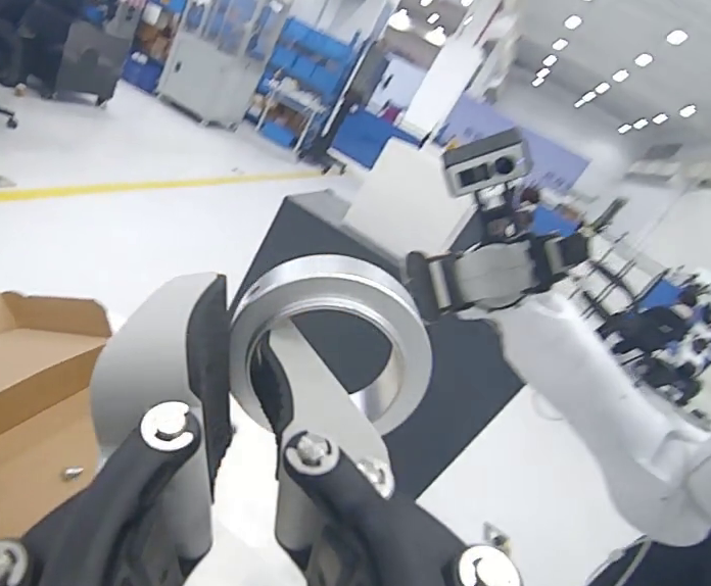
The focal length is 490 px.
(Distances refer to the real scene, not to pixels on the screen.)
point (347, 129) to point (628, 248) straight line: 4.05 m
camera-nearest of point (147, 106) and point (347, 129): Point (147, 106)
camera distance point (393, 130) minus point (87, 535): 6.90 m
point (433, 361) or point (547, 344) in front: Point (547, 344)
point (628, 248) distance to camera: 7.33 m
point-to-point distance point (147, 106)–point (547, 344): 6.14 m
